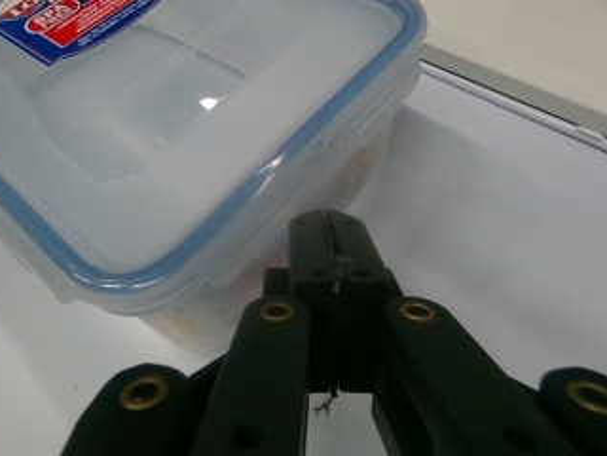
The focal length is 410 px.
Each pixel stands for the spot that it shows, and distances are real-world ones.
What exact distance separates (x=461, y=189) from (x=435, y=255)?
1.29 inches

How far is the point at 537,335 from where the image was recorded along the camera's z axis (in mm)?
136

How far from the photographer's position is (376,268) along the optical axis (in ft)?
0.27

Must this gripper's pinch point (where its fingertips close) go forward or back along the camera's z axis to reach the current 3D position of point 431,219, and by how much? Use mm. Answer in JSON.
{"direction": "forward", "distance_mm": 48}

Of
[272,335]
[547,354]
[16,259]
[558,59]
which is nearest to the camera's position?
[272,335]

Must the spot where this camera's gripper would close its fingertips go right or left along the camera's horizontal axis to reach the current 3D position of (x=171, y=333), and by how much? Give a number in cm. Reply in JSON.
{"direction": "left", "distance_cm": 4.6}

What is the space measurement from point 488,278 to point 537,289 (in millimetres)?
16

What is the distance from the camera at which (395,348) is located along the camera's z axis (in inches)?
2.65

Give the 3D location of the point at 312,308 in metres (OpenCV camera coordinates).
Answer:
(0.002, 0.015, 0.079)

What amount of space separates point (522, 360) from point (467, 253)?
0.128 ft

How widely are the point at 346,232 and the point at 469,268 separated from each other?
0.248 feet

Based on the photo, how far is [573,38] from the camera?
18.7 cm

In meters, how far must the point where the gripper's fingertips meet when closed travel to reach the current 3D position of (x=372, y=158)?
0.07

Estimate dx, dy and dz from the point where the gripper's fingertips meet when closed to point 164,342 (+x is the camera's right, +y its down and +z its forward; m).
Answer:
(-0.050, 0.033, 0.025)

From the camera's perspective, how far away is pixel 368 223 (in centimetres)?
16.1

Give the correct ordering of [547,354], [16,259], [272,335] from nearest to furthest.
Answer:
[272,335]
[547,354]
[16,259]

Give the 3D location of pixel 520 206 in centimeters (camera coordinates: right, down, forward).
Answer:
(8.3, -0.8, 16.1)

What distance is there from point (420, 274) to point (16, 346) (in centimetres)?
14.8

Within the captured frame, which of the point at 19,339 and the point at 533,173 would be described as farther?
the point at 533,173

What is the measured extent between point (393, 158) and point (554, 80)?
7.3 centimetres

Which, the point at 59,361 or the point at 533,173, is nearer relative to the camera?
the point at 59,361

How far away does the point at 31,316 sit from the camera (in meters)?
0.15

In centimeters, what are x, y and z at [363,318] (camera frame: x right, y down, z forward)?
(1.1, 1.7, 7.8)

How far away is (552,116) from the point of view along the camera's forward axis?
0.18 metres

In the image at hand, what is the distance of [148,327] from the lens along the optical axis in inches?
5.69

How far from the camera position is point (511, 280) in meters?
0.15

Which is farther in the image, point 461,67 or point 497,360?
point 461,67
